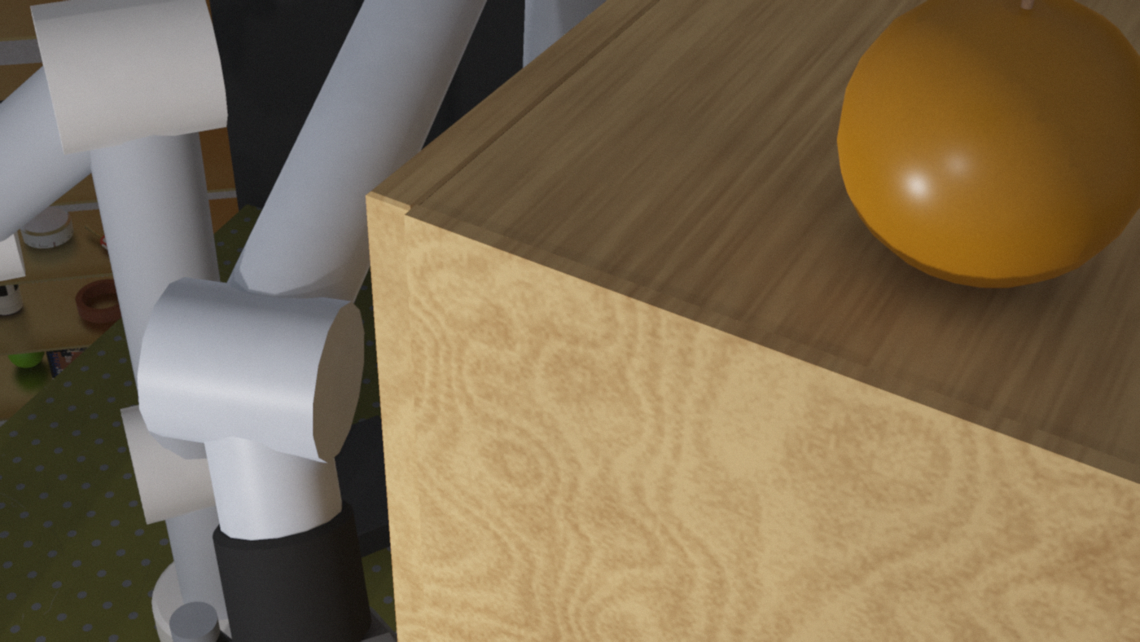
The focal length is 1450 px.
Find the distance between pixel [855, 507] and the camera. Use cm. Answer in JSON.
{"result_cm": 33.8}
what is distance of pixel [1067, 285] to the camera
Use cm. Answer in JSON.
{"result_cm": 34.7}
Find the distance between pixel [337, 145] and pixel [1069, 278]. Use cm. Answer in JSON.
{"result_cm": 39.8}
Which of the two, pixel [909, 111] or pixel [337, 145], is further from the camera? Answer in JSON.
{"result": "pixel [337, 145]"}
pixel [1095, 505] or pixel [1069, 278] nearer to camera
Answer in JSON.
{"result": "pixel [1095, 505]"}
how far away is pixel [195, 59] from the camera in this shot
Use cm. Answer in JSON.
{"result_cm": 75.4}
